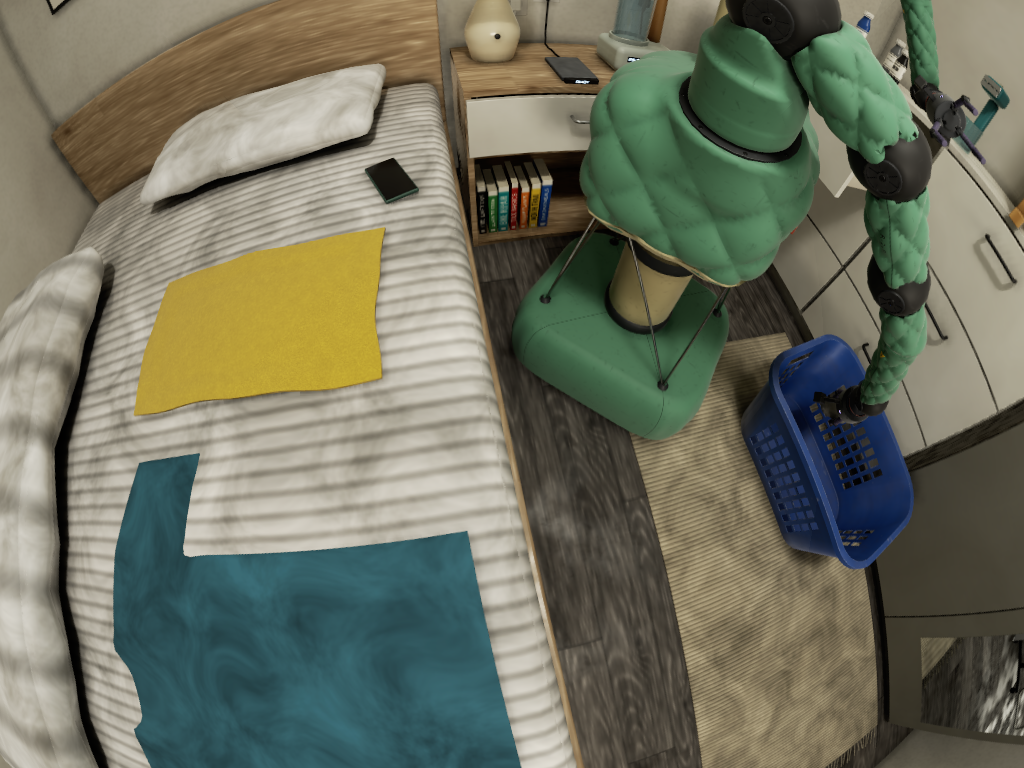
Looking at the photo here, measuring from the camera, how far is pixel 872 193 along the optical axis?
0.26 meters

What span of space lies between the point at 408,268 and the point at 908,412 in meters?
1.30

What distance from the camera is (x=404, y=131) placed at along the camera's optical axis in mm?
793

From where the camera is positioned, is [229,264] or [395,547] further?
[229,264]

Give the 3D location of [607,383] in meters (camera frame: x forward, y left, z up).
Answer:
(0.887, -0.217, 0.001)

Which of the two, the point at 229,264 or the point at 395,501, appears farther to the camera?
the point at 229,264

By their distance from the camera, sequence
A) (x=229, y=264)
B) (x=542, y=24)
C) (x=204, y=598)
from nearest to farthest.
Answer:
(x=204, y=598) < (x=229, y=264) < (x=542, y=24)

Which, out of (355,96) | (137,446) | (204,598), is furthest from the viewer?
(355,96)

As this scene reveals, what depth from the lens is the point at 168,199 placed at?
2.412ft

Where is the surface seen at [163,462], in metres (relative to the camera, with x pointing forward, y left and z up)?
(0.455, 0.555, -0.125)

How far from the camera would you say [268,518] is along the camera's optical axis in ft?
1.45

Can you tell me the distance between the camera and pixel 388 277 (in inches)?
23.68

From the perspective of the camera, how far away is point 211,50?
61.4cm

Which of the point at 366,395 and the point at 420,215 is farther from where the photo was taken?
the point at 420,215

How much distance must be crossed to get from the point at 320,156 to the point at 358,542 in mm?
838

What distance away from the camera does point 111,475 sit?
17.22 inches

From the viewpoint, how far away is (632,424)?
95.3cm

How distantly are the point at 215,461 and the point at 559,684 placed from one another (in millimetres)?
639

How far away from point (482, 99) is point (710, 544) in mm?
1241

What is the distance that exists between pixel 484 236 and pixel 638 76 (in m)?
0.91

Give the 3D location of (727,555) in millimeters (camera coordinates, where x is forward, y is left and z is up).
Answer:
(874, -565, -450)

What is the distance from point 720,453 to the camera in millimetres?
989

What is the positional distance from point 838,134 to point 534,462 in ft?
2.95
